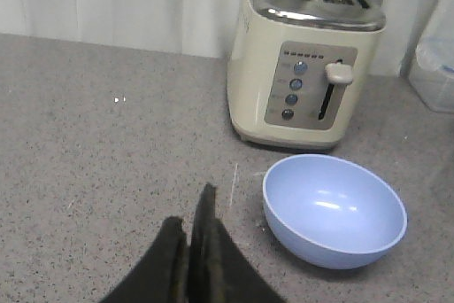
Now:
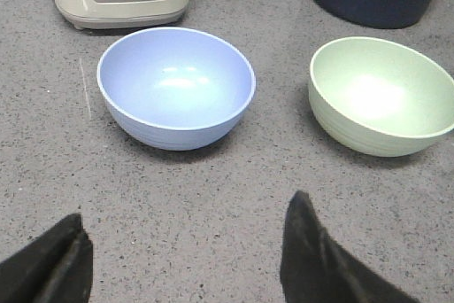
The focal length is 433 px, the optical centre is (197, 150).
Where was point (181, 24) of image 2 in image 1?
[334, 152]
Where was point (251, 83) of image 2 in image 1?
[403, 224]
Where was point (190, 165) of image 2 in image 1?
[328, 283]
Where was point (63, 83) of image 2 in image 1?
[225, 183]
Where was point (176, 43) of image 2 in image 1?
[331, 170]
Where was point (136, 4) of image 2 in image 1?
[299, 130]
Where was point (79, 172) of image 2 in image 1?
hidden
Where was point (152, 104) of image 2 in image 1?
[300, 218]
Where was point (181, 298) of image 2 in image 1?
out of view
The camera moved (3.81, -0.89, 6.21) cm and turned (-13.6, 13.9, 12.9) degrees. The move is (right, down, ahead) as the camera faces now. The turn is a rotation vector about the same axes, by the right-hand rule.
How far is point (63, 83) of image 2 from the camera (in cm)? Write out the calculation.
Same point in image 1: (225, 183)
Lens distortion: small
With the camera's turn undone = (225, 183) rotated by (13.6, -13.9, -12.9) degrees = (114, 84)
Parallax in x = 114 - 63 = 51 px
Pixels from centre = 114 - 197 = -83 px
Depth = (focal length × move right - pixels from centre × move ahead) / parallax = (433 × 3.81 - (-83) × 6.21) / 51 = (1649.73 - (-515.43)) / 51 = 2165.16 / 51 = 42.5 cm
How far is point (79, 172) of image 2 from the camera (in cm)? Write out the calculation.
Same point in image 1: hidden, so can't triangulate
Estimated depth ≈ 36.0 cm
